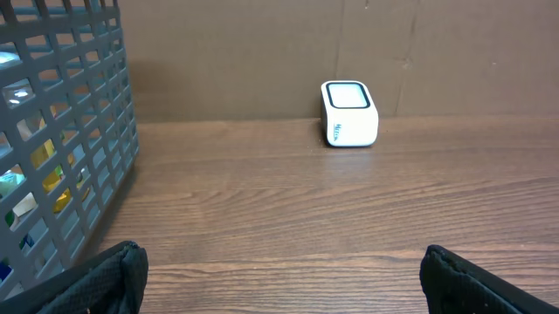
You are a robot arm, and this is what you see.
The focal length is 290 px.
[request] Relative position in the image: is the white scanner at (350, 114) right or left of the basket at (68, 75)?
[reply] right
[request] Taking the white scanner at (350, 114) as the reference, is the basket at (68, 75) closer or farther from the camera's point of view?
[reply] closer
